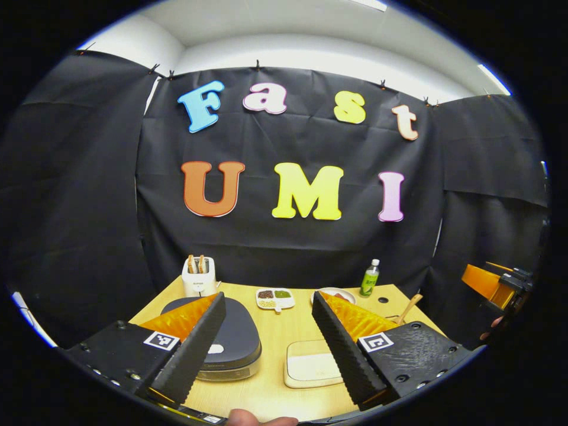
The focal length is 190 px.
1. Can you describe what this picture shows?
A fisheye view past a gripper's two black and orange fingers shows a wooden table with a few kitchen-type items on it, in front of black curtains with large colourful letters.
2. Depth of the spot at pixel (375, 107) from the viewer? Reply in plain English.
Roughly 32.1 inches.
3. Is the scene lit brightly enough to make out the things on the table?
Yes, it's well lit
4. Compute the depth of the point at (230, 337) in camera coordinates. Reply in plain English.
About 10.2 inches from the camera.
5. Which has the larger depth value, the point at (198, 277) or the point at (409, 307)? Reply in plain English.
The point at (198, 277) lies farther out.
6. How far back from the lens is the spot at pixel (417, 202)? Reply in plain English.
The depth is 31.8 inches.
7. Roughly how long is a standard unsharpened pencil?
About 19 cm
